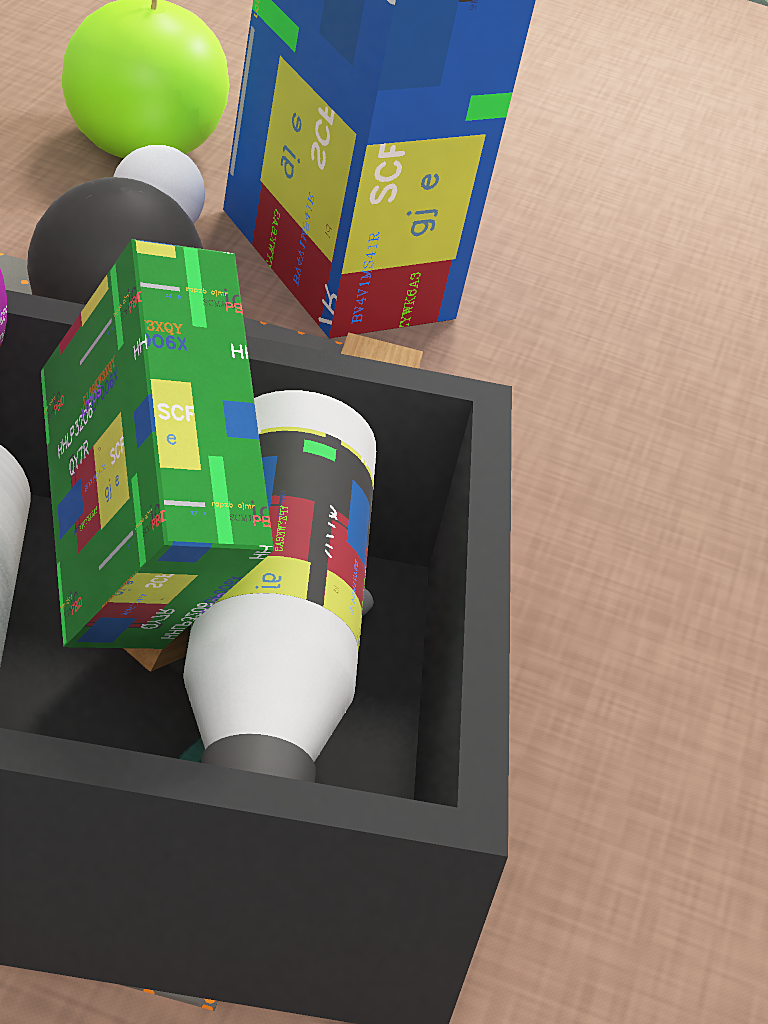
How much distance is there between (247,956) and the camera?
44.7 centimetres

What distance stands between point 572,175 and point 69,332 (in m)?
0.437

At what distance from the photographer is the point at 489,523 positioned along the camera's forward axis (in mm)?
515

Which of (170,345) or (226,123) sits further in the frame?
(226,123)

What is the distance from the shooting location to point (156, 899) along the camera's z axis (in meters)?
0.435

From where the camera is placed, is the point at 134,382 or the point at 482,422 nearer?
the point at 134,382

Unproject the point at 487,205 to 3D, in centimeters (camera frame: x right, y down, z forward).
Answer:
(4.9, -14.6, 82.8)

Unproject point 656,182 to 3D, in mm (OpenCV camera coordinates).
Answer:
(137, -166, 880)

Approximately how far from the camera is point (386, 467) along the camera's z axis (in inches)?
22.89

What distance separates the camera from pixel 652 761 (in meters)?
0.560

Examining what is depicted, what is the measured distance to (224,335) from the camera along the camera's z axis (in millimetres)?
451

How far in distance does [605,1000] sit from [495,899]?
0.140 feet

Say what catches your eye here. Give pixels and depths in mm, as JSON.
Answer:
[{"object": "box", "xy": [153, 449], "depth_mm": 429}]

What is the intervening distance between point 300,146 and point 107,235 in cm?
11.1

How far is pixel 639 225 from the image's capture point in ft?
2.759

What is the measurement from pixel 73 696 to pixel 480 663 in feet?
0.446

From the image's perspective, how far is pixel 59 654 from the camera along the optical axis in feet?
1.778

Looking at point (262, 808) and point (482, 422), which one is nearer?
point (262, 808)
